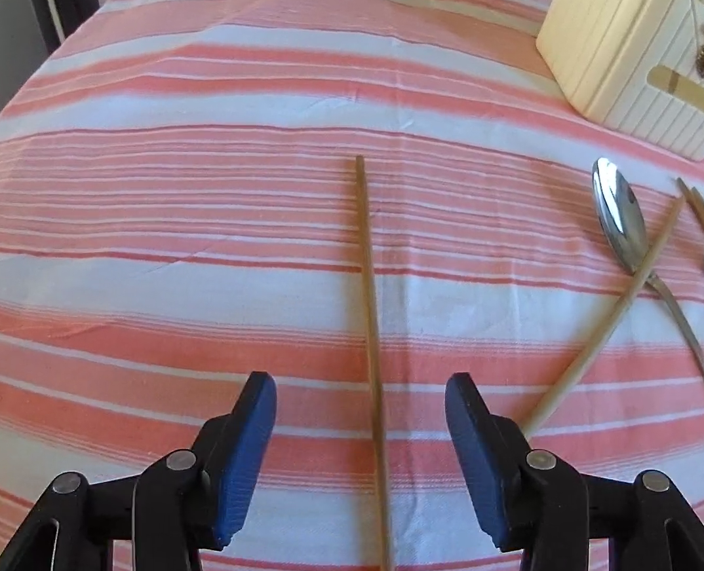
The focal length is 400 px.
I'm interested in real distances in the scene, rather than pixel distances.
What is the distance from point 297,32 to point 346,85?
7.5cm

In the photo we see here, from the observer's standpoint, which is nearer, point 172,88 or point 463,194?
point 463,194

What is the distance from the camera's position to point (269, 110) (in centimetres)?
19.6

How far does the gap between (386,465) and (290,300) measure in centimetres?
6.8

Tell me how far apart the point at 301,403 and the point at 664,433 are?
0.158m

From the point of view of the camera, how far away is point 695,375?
14.6 cm

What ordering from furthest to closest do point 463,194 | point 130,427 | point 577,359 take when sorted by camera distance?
point 463,194, point 577,359, point 130,427

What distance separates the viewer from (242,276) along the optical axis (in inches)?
5.93

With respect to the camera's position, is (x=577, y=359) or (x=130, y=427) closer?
(x=130, y=427)

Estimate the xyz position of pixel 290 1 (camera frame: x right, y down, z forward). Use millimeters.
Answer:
(-51, -229, 266)

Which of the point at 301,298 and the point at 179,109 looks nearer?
the point at 301,298

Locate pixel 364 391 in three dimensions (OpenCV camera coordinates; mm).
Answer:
(4, 36, 134)

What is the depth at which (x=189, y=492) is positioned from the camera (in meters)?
0.068

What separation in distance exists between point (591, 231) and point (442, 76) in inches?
5.23

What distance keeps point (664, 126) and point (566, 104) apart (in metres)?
0.084

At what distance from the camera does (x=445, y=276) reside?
15.9 cm

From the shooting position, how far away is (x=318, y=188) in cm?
17.4

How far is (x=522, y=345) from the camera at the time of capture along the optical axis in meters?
0.147

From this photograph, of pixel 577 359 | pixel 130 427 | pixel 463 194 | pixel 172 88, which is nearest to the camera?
pixel 130 427

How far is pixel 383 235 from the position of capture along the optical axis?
0.165m

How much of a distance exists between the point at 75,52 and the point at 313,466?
1.141ft

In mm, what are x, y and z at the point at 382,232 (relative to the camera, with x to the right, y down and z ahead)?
(13, -22, 166)

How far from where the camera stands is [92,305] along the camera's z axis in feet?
0.452
